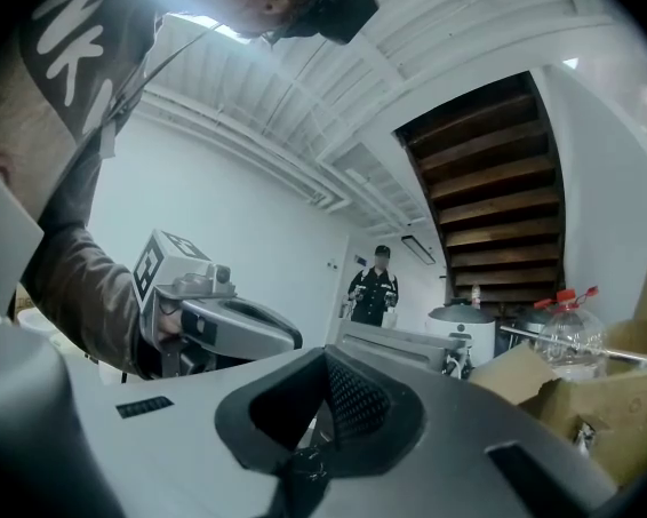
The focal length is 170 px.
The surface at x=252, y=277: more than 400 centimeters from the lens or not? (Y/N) N
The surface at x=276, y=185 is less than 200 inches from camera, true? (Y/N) Y
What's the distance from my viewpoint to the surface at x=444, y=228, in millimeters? The range from the camera to the surface at x=444, y=228 is 1661 millimeters.
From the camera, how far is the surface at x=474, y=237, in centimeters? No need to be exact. The surface at x=474, y=237 lies at roughly 144 centimeters from the camera.
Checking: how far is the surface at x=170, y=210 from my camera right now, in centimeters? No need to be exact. From where the picture was taken, the surface at x=170, y=210 is about 143 centimeters away.
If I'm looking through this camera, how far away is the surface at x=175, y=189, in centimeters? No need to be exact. The range from the camera to the surface at x=175, y=189 is 145 centimeters.
